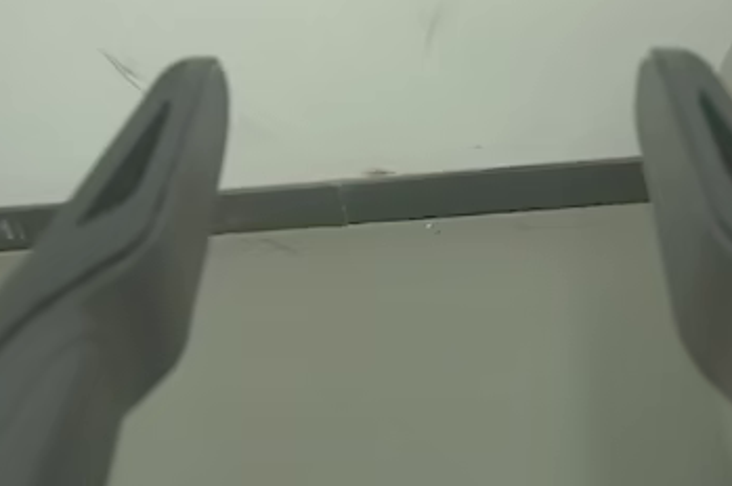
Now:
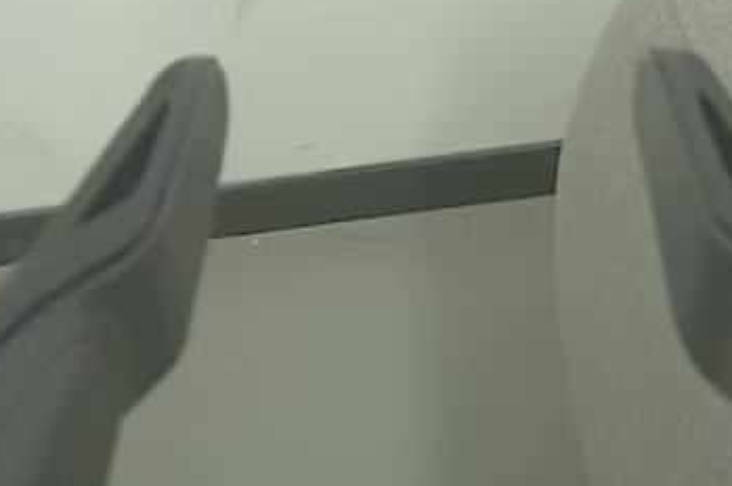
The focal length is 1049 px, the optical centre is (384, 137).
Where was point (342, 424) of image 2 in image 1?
[504, 368]
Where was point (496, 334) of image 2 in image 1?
[635, 306]
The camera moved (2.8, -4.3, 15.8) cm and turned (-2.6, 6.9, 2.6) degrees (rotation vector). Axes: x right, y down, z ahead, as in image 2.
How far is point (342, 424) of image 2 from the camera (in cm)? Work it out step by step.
Same point in image 1: (504, 368)
Lens distortion: small
Corrected for the turn = (504, 368) rotated by (2.6, -6.9, -2.6) degrees = (386, 314)
Parallax in y = 314 − 424 = -110 px
Pixels from centre = 314 − 137 = 177 px
Depth = (focal length × move down − pixels from centre × move ahead) ÷ parallax = (1049 × (-4.3) − 177 × 15.8) ÷ (-110) = (-4510.7 − 2796.6) ÷ (-110) = -7307.3 ÷ (-110) = 66.4 cm
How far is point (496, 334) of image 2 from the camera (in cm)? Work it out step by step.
Same point in image 1: (635, 306)
Lens distortion: small
Corrected for the turn = (635, 306) rotated by (2.6, -6.9, -2.6) degrees = (510, 246)
Parallax in y = 246 − 334 = -88 px
Pixels from centre = 246 − 137 = 109 px
Depth = (focal length × move down − pixels from centre × move ahead) ÷ parallax = (1049 × (-4.3) − 109 × 15.8) ÷ (-88) = (-4510.7 − 1722.2) ÷ (-88) = -6232.9 ÷ (-88) = 70.8 cm
